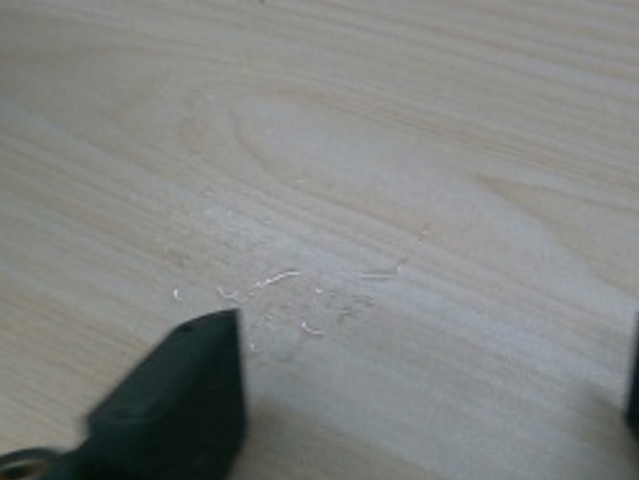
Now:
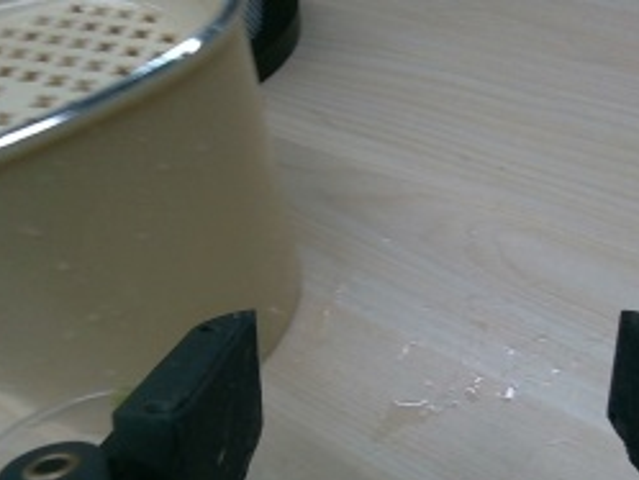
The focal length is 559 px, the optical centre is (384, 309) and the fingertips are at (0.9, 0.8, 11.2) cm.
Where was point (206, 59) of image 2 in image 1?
out of view
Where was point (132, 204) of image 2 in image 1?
out of view
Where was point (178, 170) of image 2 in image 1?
out of view
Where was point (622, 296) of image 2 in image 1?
[437, 192]
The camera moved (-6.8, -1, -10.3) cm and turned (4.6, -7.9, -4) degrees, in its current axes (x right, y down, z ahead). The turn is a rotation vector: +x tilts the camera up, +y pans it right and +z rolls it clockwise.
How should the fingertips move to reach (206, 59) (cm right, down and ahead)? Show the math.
In image 1: out of view, so can't triangulate
Depth by eye ≈ 13.5 cm
Right of the camera = (x - centre x) × depth / focal length = (206 - 384) × 13.5 / 559 = -4.3 cm
Down from the camera = (y - centre y) × depth / focal length = (59 - 309) × 13.5 / 559 = -6.0 cm
From the fingertips = (right, down, depth) - fingertips = (-4.3, -6.0, 13.5) - (0.9, 0.8, 11.2) = (-5.2, -6.8, 2.3) cm
Between the fingers? no
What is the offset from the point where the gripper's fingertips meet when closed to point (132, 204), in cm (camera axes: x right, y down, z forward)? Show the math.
In image 1: out of view, so can't triangulate
Depth by eye ≈ 14.2 cm
Right of the camera = (x - centre x) × depth / focal length = (132 - 384) × 14.2 / 559 = -6.4 cm
Down from the camera = (y - centre y) × depth / focal length = (204 - 309) × 14.2 / 559 = -2.7 cm
From the fingertips = (right, down, depth) - fingertips = (-6.4, -2.7, 14.2) - (0.9, 0.8, 11.2) = (-7.3, -3.5, 3.0) cm
Between the fingers? no
